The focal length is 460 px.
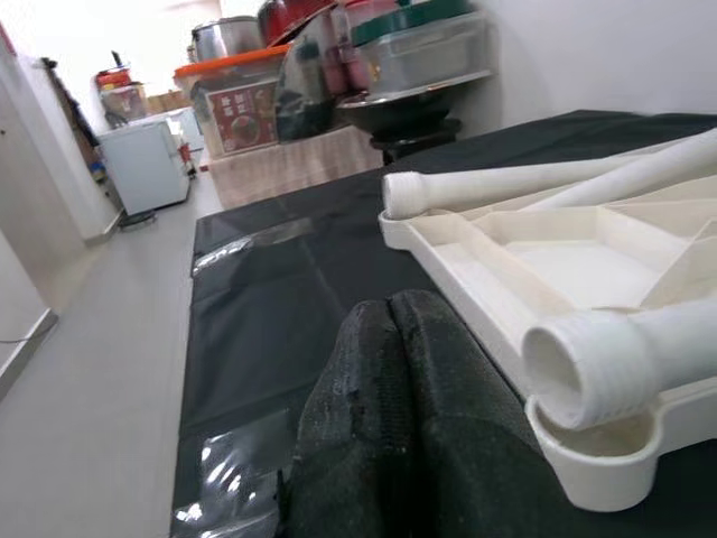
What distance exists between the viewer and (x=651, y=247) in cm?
36.4

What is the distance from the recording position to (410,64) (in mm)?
1115

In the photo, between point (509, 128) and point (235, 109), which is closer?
point (509, 128)

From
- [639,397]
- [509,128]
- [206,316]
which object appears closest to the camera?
[639,397]

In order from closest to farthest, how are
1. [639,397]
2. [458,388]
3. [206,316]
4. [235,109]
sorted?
[458,388], [639,397], [206,316], [235,109]

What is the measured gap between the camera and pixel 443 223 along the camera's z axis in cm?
46.7

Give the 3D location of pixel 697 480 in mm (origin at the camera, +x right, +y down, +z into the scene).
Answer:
(158, 98, 214)

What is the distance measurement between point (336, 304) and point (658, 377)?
0.913 feet

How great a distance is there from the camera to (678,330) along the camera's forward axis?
0.637ft

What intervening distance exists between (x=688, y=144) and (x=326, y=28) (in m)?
1.164

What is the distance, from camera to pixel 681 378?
19.1cm

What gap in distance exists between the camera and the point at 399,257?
48.7 centimetres

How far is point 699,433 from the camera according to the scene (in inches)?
8.55

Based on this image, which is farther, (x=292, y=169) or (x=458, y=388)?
(x=292, y=169)

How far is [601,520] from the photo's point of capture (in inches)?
8.08

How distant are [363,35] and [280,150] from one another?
0.415m

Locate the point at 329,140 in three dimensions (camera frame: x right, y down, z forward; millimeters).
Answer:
(-95, -401, 1410)

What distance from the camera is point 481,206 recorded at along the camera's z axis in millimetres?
490

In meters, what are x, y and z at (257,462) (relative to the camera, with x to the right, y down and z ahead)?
(-0.064, 0.118, 0.281)

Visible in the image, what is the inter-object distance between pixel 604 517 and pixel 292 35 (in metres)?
1.433

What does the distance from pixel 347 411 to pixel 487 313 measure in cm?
25.2

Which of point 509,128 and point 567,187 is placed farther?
point 509,128

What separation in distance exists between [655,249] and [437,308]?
0.349 metres
